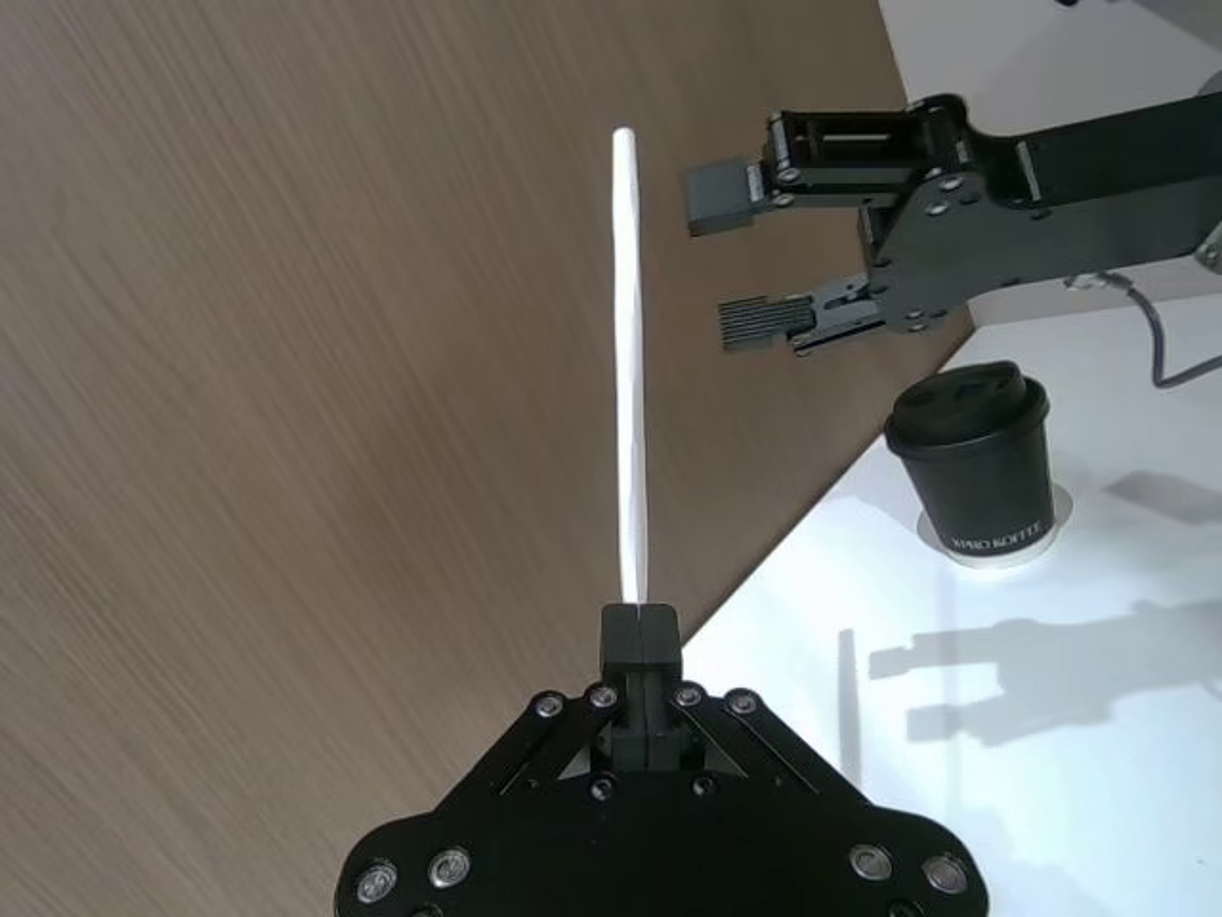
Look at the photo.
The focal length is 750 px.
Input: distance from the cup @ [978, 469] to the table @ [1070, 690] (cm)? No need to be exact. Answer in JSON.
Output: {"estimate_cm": 12}
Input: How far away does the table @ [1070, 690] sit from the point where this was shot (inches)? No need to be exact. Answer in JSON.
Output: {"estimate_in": 14}
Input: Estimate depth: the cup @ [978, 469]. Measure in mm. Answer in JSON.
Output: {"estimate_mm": 411}
